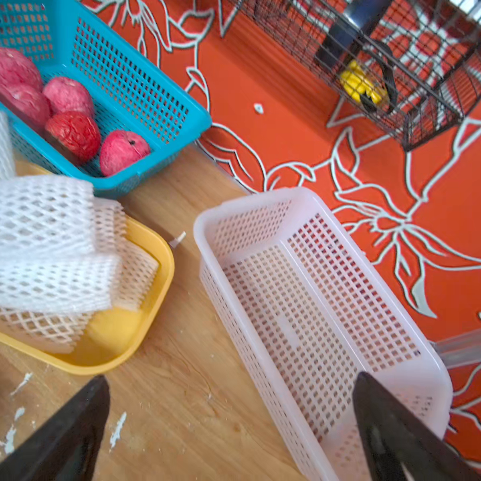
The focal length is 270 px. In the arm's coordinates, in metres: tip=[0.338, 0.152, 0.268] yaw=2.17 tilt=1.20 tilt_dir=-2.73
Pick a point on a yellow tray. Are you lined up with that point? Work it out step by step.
Yellow tray: at (111, 339)
Going straight down, the gripper lands at: (125, 442)
Error right in the image ≈ -0.040 m
Error up in the image ≈ 0.089 m
Image right, in the arm's axes = (cos(yaw), sin(yaw)) = (cos(2.17), sin(2.17)) = (-0.564, 0.826)
Image up, in the arm's axes = (-sin(yaw), cos(yaw)) = (-0.826, -0.564)
Move = error right × image right + error up × image up = -0.040 × (-0.564, 0.826) + 0.089 × (-0.826, -0.564) = (-0.051, -0.083) m
Target = tip + move = (0.338, 0.152) + (-0.051, -0.083) = (0.287, 0.069) m
Distance to move = √((-0.051)² + (-0.083)²) = 0.097 m
Lined up (within 0.02 m)? 0.097 ≥ 0.02, so no
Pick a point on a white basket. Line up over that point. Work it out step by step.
White basket: at (317, 323)
Going straight down, the gripper lands at: (125, 442)
Error right in the image ≈ 0.276 m
Error up in the image ≈ 0.165 m
Image right, in the arm's axes = (cos(yaw), sin(yaw)) = (cos(2.17), sin(2.17)) = (-0.564, 0.826)
Image up, in the arm's axes = (-sin(yaw), cos(yaw)) = (-0.826, -0.564)
Move = error right × image right + error up × image up = 0.276 × (-0.564, 0.826) + 0.165 × (-0.826, -0.564) = (-0.292, 0.135) m
Target = tip + move = (0.338, 0.152) + (-0.292, 0.135) = (0.046, 0.287) m
Distance to move = √((-0.292)² + 0.135²) = 0.322 m
Lined up before moving (within 0.02 m)? 0.322 ≥ 0.02, so no
